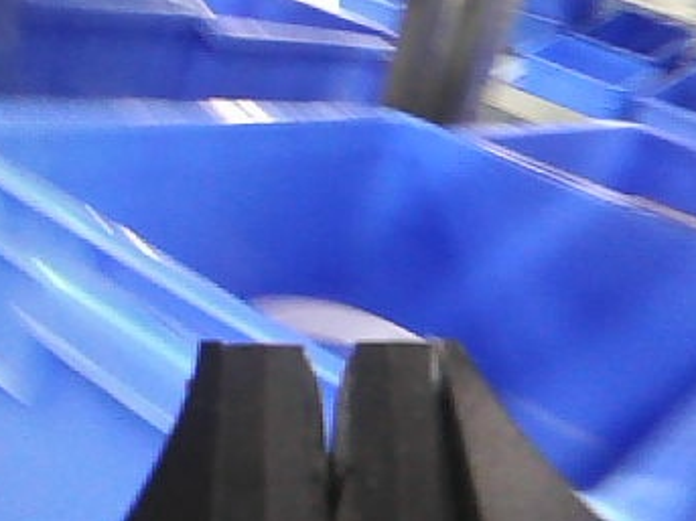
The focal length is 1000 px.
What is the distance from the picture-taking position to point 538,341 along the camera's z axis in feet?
2.336

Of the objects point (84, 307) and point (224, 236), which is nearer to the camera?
point (84, 307)

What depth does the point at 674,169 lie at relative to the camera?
1.144 meters

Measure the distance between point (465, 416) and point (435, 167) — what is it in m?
0.646

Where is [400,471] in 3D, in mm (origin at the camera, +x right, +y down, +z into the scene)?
(5, 19, 95)

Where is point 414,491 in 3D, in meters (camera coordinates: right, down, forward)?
(0.006, 0.021, 0.093)

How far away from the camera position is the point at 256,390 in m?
0.103

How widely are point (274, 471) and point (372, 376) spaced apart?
20mm

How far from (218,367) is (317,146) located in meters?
0.568

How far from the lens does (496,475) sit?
0.091m

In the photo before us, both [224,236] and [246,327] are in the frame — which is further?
[224,236]

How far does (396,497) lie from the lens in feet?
0.302

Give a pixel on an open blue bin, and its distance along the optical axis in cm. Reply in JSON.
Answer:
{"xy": [88, 299], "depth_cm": 34.4}

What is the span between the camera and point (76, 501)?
38.6 cm

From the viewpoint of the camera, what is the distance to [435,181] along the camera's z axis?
74.0 cm

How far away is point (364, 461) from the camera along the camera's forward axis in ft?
0.313

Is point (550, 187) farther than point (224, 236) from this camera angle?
Yes

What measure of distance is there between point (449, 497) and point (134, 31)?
0.744m
